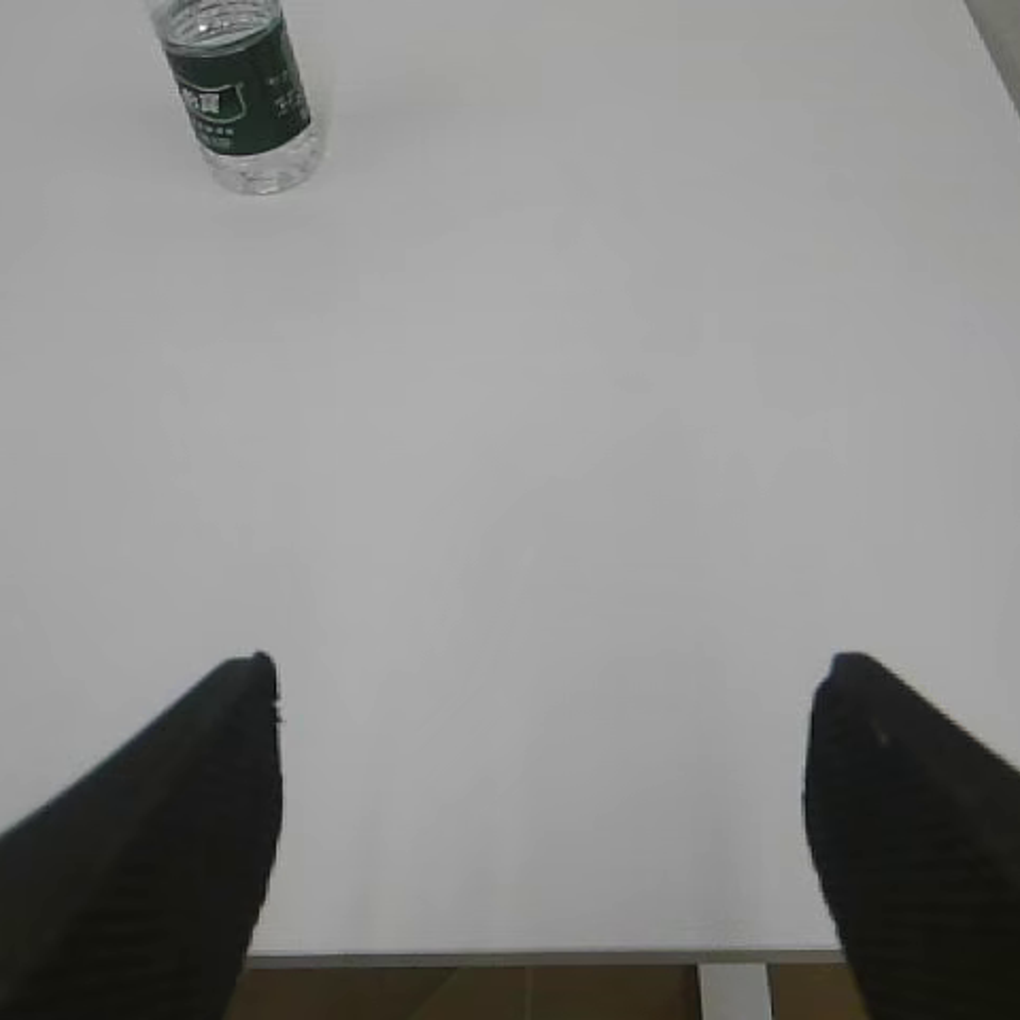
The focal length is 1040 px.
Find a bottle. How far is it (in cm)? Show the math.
Pixel: (243, 96)
Endpoints: (183, 106), (298, 70)
Size in pixels = √((298 − 183)² + (106 − 70)²) = 121 px
Actual size ≈ 5.8 cm
Distance from the camera = focal length × actual size / size in pixels = 1040 × 5.8 / 121 = 49.9 cm
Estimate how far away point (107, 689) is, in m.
0.368
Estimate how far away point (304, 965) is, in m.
0.311
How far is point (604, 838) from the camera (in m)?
0.329
